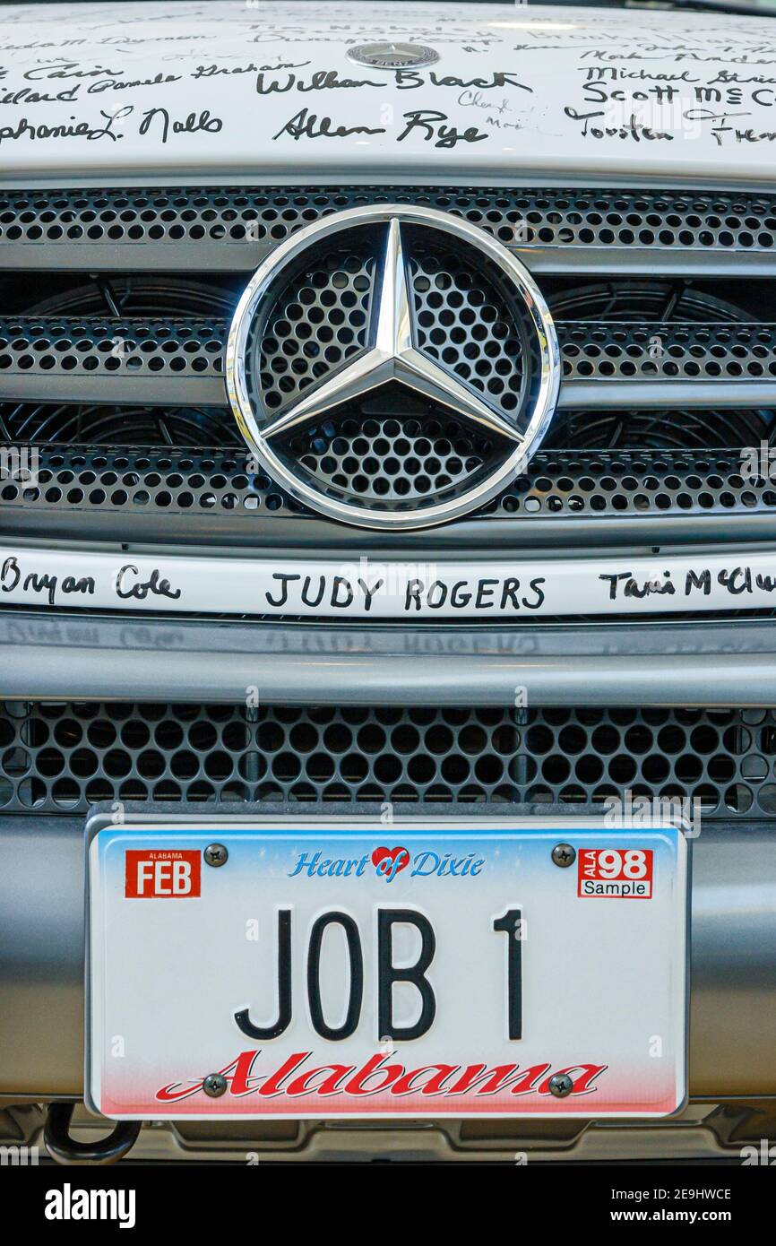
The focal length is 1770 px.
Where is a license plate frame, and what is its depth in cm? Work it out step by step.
Pixel: (383, 833)
Edges: (90, 957), (688, 952)
Size in pixels = √((688 − 90)² + (957 − 952)²) = 598 px
True size ≈ 31.1 cm
Distance = focal length × true size / size in pixels = 1770 × 31.1 / 598 = 92.1 cm
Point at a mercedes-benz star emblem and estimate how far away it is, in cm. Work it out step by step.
Pixel: (392, 367)
Edges: (229, 339), (556, 392)
Size in pixels = √((556 − 229)² + (392 − 339)²) = 331 px
True size ≈ 18.1 cm
Distance = focal length × true size / size in pixels = 1770 × 18.1 / 331 = 96.8 cm
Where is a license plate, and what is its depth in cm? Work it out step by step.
Pixel: (386, 971)
Edges: (92, 971), (685, 965)
Size in pixels = √((685 − 92)² + (971 − 965)²) = 593 px
True size ≈ 30.7 cm
Distance = focal length × true size / size in pixels = 1770 × 30.7 / 593 = 91.6 cm
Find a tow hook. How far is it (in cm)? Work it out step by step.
Pixel: (86, 1150)
Edges: (44, 1133), (133, 1146)
Size in pixels = √((133 − 44)² + (1146 − 1133)²) = 90 px
True size ≈ 4.9 cm
Distance = focal length × true size / size in pixels = 1770 × 4.9 / 90 = 96.4 cm
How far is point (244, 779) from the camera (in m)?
0.965
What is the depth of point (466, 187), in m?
0.982
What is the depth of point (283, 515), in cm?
97.9
